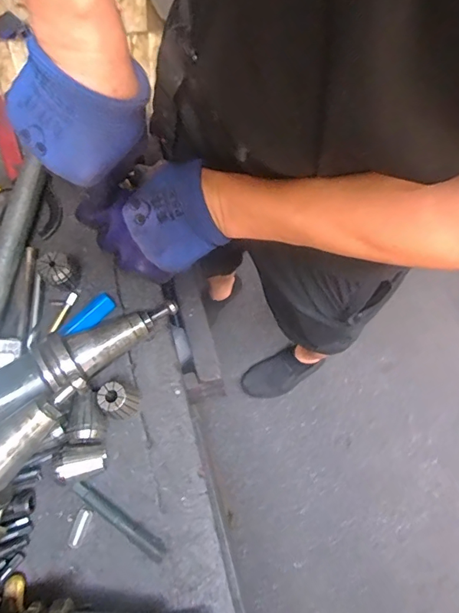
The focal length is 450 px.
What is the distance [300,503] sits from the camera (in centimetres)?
111.0

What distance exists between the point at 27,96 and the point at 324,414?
3.426ft

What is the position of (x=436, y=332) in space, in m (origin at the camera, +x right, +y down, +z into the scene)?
(0.575, 0.071, 1.238)

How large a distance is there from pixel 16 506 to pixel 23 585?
59 millimetres

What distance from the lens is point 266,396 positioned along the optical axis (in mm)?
1184

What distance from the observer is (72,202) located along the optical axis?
47.7 centimetres

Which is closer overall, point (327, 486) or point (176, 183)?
point (176, 183)

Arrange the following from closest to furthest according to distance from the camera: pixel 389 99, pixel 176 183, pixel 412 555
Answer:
pixel 389 99
pixel 176 183
pixel 412 555

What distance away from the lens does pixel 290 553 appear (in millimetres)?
1066

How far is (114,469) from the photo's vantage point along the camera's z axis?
385 mm

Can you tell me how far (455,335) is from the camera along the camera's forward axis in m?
1.235

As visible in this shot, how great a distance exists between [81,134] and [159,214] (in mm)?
97

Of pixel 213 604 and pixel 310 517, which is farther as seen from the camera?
pixel 310 517

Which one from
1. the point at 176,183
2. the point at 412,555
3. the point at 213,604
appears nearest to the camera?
the point at 213,604

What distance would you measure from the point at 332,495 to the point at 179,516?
2.807 ft

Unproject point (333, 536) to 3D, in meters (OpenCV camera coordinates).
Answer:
(0.252, 0.556, 1.081)

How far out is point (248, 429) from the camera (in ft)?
3.810

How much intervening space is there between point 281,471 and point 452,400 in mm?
488

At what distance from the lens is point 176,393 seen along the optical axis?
406 millimetres

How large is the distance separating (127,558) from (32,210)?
0.336 metres

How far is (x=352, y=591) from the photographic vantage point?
40.70 inches

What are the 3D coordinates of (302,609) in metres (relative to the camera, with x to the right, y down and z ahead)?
(0.165, 0.686, 1.013)

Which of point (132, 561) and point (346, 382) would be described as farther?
point (346, 382)
